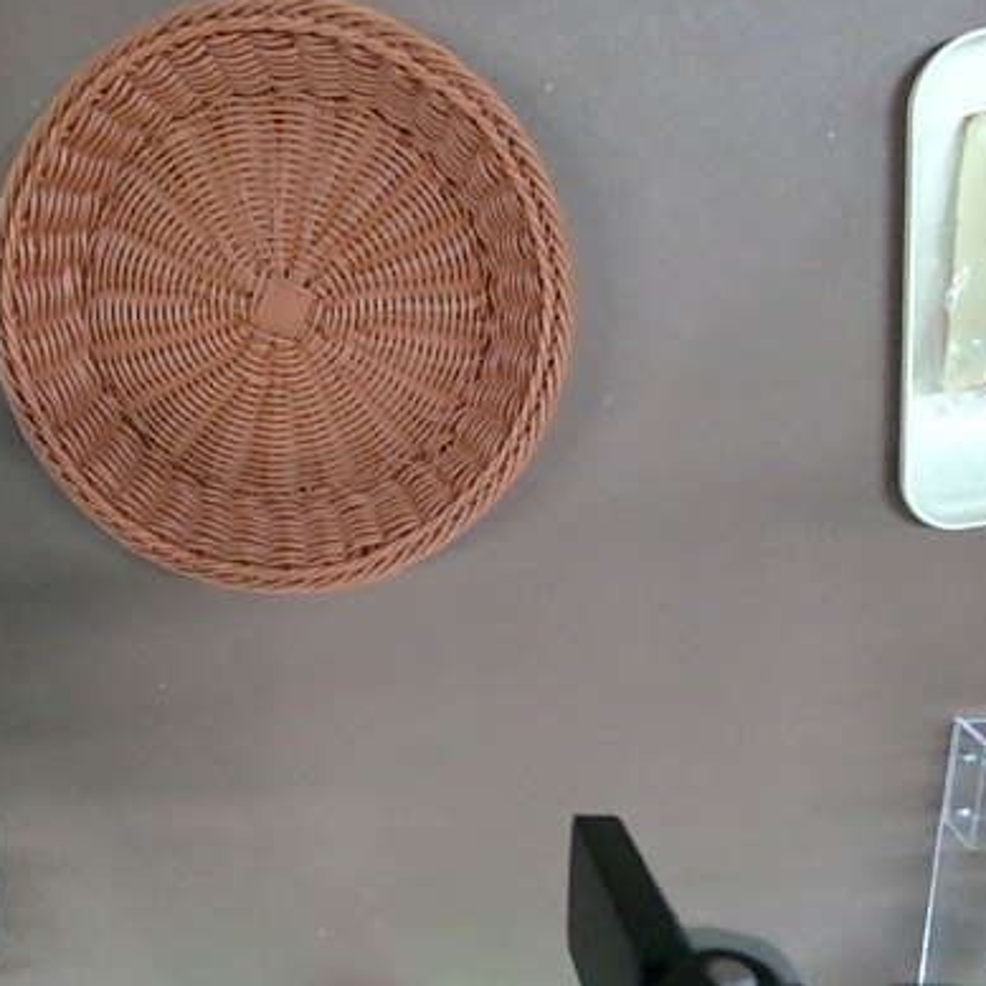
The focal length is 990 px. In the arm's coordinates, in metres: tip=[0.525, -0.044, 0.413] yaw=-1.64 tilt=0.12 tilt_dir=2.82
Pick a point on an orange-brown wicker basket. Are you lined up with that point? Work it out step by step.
Orange-brown wicker basket: pixel (277, 290)
Where the gripper would land: (355, 409)
Offset right in the picture ≈ -0.041 m
Offset up in the picture ≈ 0.065 m
Picture right, in the arm's axes = (cos(yaw), sin(yaw)) = (cos(-1.64), sin(-1.64)) = (-0.069, -0.998)
Picture up, in the arm's axes = (-sin(yaw), cos(yaw)) = (0.998, -0.069)
Move = offset right · picture right + offset up · picture up = -0.041 · (-0.069, -0.998) + 0.065 · (0.998, -0.069) = (0.068, 0.036) m
Goal = tip + move = (0.525, -0.044) + (0.068, 0.036) = (0.593, -0.008) m
Distance to move = √(0.068² + 0.036²) = 0.077 m
Lined up (within 0.02 m)? 0.077 ≥ 0.02, so no
